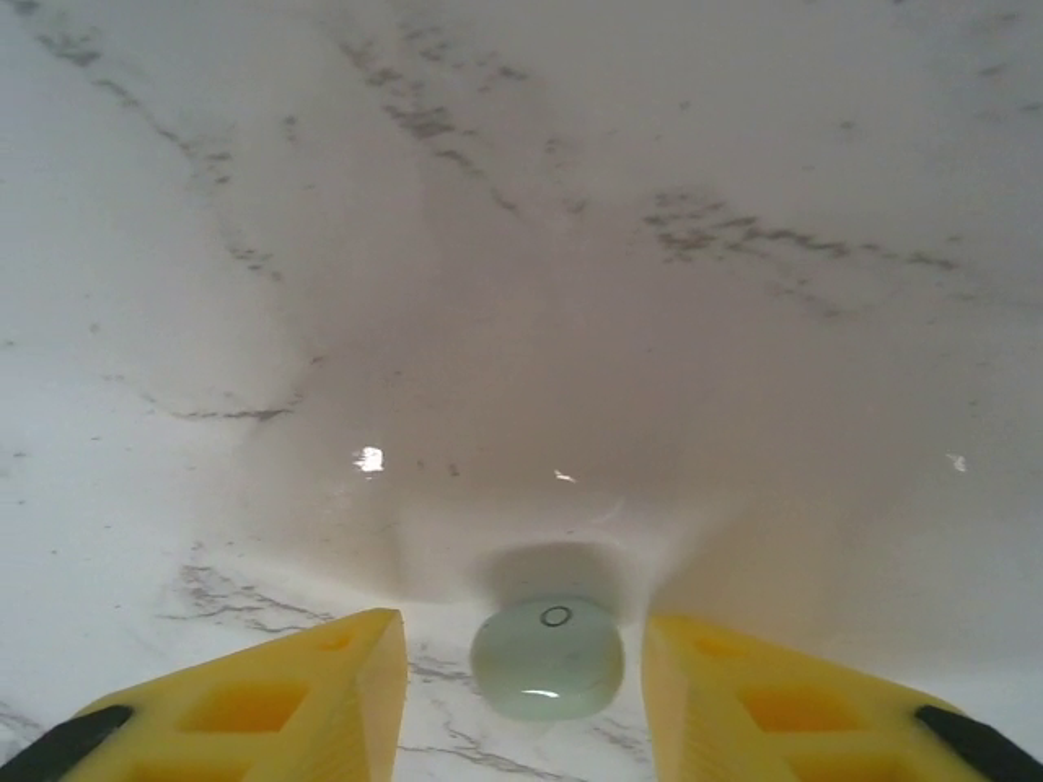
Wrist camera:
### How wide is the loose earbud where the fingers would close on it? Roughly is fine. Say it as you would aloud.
Twenty-two millimetres.

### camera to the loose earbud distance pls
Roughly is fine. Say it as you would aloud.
Eighty-seven millimetres.

